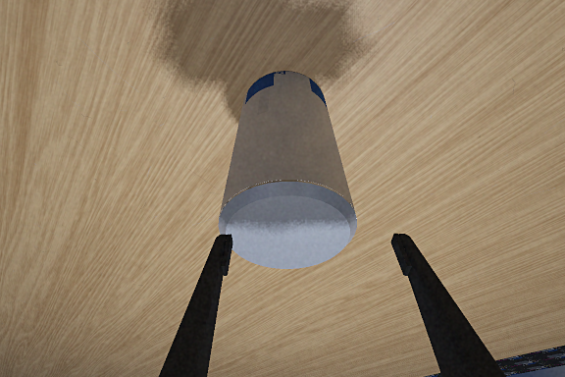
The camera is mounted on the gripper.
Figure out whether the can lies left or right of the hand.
For the can, it's left.

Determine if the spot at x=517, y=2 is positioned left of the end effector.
No.

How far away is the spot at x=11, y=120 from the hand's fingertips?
Around 27.5 cm, I'd say.

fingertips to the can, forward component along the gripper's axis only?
The can: 1.3 cm.

